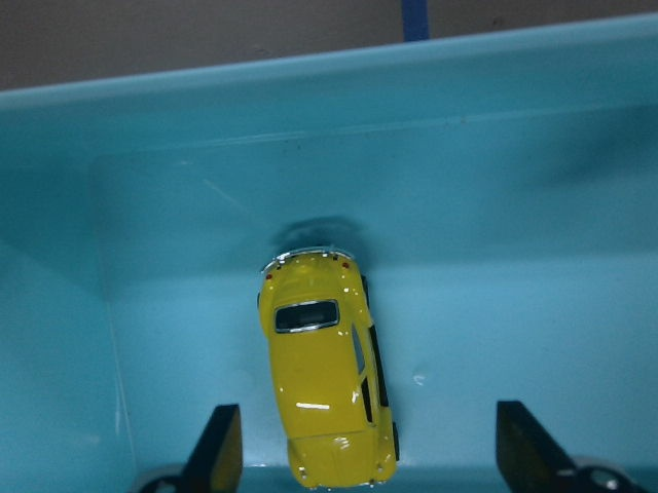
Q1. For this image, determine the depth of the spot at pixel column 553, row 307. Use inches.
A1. Approx. 7.9 inches

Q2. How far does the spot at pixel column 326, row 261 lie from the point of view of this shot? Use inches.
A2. Approx. 7.5 inches

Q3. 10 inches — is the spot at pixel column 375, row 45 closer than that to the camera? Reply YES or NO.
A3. YES

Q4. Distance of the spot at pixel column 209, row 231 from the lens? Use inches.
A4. Approx. 8.4 inches

